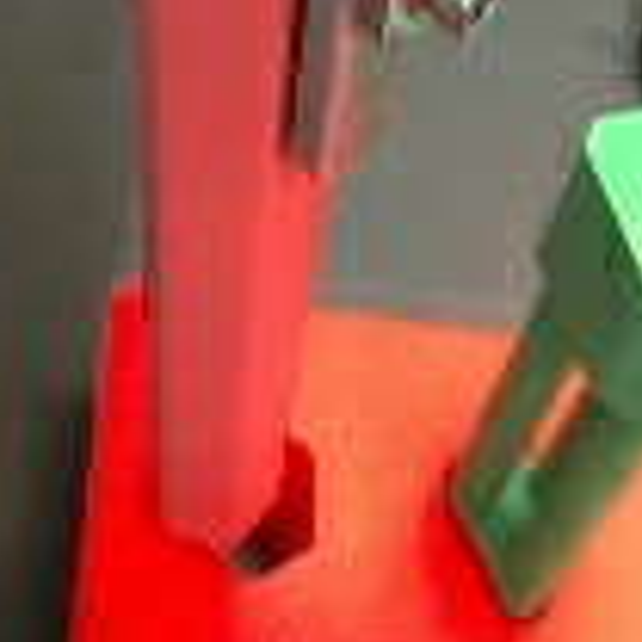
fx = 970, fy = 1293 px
**The spot at [95, 638] — depth? I need it in centimeters.**
22.5 centimetres.

**Of the spot at [638, 95] and the spot at [533, 472], which lies nearer to the camera?**
The spot at [533, 472].

**Say the depth of the spot at [583, 317]. I need it in centimeters.**
18.4 centimetres.

**How far is the spot at [293, 422] from me, looking through this camera? I need it in centimeters.**
25.9 centimetres.

**In this picture, how far from the camera is the spot at [317, 379]? I need it in centimeters.**
26.5 centimetres.

**Camera-to-spot at [58, 225] range? I need it in centimeters.**
29.6 centimetres.

**The spot at [583, 317] from the spot at [95, 638], distance? I need it in centimeters.**
12.2 centimetres.

**Distance of the spot at [638, 95] relative to the spot at [293, 422]? I need it in centimeters.**
22.2 centimetres.

